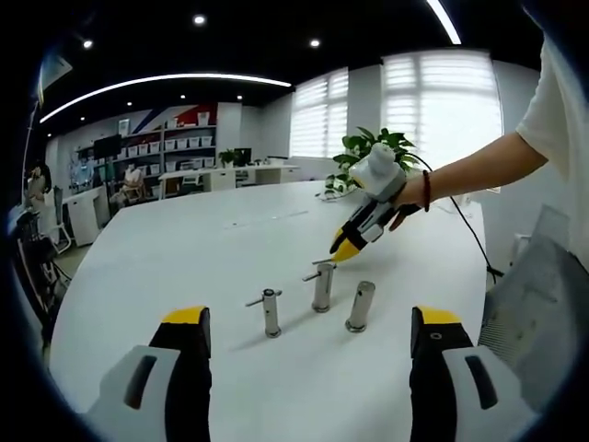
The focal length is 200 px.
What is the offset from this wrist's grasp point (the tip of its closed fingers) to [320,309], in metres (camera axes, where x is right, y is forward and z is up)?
(0.014, 0.120, -0.052)

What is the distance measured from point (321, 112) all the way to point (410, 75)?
1967 millimetres

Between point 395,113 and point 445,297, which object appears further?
point 395,113

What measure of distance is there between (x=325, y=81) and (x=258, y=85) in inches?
86.39

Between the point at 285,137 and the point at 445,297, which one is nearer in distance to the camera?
the point at 445,297

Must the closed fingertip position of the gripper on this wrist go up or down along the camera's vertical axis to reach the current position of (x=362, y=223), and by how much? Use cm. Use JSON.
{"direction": "up", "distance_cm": 6.1}

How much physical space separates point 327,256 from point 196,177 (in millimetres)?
4583

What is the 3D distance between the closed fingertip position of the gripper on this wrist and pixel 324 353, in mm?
99

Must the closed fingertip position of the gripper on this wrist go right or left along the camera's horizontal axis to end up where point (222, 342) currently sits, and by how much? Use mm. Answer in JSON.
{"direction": "left", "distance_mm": 98}

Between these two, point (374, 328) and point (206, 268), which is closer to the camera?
point (374, 328)

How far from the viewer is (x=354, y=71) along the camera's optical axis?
8.124 feet

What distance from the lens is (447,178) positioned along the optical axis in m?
0.233

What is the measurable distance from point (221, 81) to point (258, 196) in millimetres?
4949

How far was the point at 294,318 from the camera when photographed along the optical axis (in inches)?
8.78

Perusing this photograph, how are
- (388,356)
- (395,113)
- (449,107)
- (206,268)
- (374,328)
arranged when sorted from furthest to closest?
1. (395,113)
2. (449,107)
3. (206,268)
4. (374,328)
5. (388,356)

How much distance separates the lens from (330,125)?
3299mm

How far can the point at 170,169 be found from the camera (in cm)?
398.1

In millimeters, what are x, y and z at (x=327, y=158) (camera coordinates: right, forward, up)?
(379, 3501, 1232)

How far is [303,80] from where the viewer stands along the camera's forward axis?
3.543 meters

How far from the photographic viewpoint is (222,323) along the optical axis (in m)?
0.201

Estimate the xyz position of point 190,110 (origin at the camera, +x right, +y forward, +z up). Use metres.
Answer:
(-3.231, 3.962, 3.159)

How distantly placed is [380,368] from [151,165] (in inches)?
219.85

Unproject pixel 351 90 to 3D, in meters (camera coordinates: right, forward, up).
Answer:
(0.744, 2.662, 2.258)

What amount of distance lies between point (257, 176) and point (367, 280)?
4199 mm

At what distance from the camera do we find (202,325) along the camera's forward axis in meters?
0.081

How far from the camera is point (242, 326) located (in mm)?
202

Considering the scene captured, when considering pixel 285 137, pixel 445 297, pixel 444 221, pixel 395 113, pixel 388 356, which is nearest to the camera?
pixel 388 356
